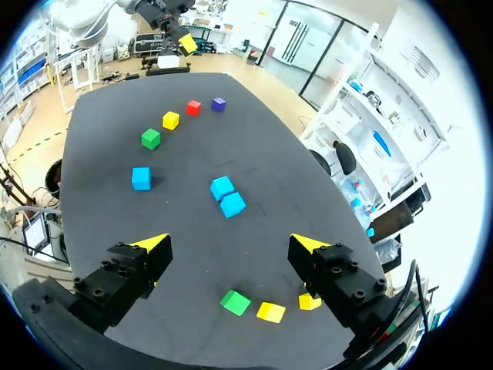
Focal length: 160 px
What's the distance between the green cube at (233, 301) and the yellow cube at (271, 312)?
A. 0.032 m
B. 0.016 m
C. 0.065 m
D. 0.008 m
C
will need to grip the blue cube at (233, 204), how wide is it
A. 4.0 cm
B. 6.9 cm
A
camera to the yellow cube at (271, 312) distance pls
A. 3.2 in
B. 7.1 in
B
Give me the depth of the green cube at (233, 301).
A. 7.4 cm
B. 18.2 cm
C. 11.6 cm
B
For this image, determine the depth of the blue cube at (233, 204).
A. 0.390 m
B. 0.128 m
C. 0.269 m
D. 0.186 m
C
